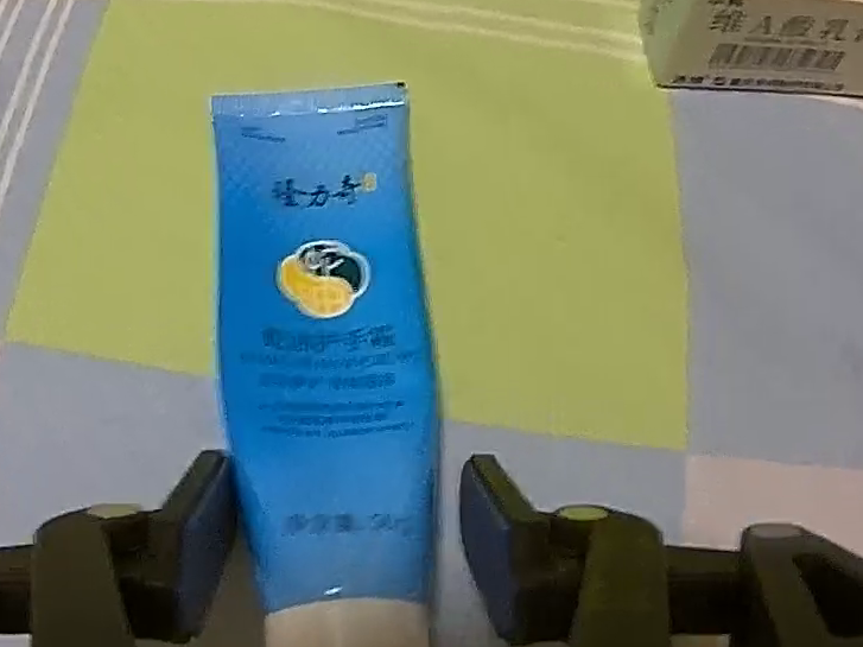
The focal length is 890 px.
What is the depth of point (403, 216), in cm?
17.4
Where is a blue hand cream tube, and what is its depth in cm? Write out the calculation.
Position in the image: (327, 367)
Endpoints: (223, 410), (436, 397)
Size in pixels = sqrt((436 - 223)^2 + (410 - 397)^2) = 213 px
Real size: about 3.8 cm
Depth = focal length * real size / size in pixels = 890 * 3.8 / 213 = 15.9 cm
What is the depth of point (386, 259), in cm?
16.8
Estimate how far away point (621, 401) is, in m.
0.17
